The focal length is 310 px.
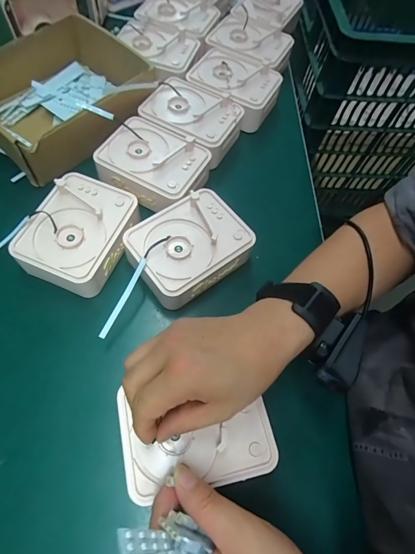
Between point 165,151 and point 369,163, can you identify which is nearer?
point 165,151

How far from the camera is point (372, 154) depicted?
69.3cm

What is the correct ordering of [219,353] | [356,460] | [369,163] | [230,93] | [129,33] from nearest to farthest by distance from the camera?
[219,353] → [356,460] → [230,93] → [129,33] → [369,163]

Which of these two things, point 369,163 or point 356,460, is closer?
point 356,460

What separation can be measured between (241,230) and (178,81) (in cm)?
25.6

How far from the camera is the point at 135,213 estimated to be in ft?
1.17

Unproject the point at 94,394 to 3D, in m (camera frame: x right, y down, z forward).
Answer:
(-0.118, 0.123, 0.307)

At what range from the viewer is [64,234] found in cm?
32.4

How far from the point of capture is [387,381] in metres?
0.29

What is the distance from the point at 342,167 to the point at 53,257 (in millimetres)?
665

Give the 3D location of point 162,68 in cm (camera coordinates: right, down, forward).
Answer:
(-6.8, -30.2, 45.7)

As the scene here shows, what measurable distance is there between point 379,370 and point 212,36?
0.55m

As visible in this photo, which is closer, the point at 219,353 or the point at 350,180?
the point at 219,353

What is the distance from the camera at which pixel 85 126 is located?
0.37 metres

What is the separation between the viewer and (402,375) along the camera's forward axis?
0.916ft

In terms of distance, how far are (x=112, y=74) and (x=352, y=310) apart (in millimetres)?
482

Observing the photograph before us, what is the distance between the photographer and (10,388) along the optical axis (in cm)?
28.8

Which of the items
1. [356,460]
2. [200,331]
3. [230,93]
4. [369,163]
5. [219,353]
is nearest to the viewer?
[219,353]

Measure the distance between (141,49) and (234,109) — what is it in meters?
0.19

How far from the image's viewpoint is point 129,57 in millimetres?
432

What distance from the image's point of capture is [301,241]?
1.341 feet

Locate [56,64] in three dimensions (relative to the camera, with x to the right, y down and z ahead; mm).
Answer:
(-237, -330, 479)

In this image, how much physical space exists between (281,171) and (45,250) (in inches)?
13.66
